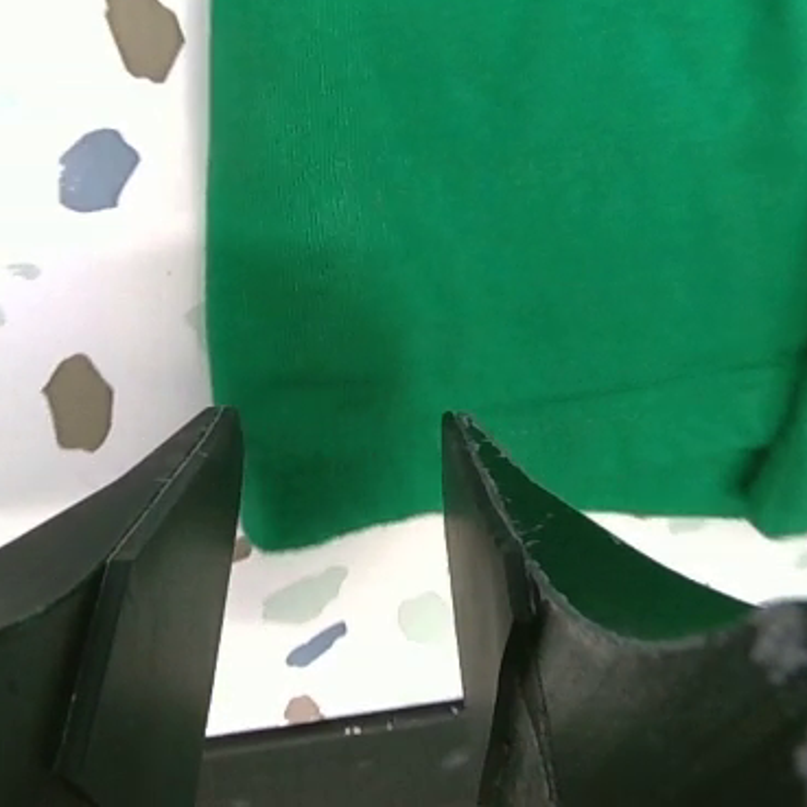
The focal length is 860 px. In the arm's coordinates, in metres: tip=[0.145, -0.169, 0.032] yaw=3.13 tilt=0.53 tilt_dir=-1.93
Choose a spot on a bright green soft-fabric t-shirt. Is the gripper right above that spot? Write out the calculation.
Bright green soft-fabric t-shirt: pixel (641, 79)
Where the gripper would land: (322, 378)
Error right in the image ≈ 0.060 m
Error up in the image ≈ 0.057 m
Image right, in the arm's axes = (cos(yaw), sin(yaw)) = (cos(3.13), sin(3.13)) = (-1.000, 0.012)
Image up, in the arm's axes = (-sin(yaw), cos(yaw)) = (-0.012, -1.000)
Move = error right · image right + error up · image up = 0.060 · (-1.000, 0.012) + 0.057 · (-0.012, -1.000) = (-0.061, -0.056) m
Goal = tip + move = (0.145, -0.169) + (-0.061, -0.056) = (0.084, -0.225) m
Distance to move = √((-0.061)² + (-0.056)²) = 0.083 m
Lined up (within 0.02 m)? 0.083 ≥ 0.02, so no
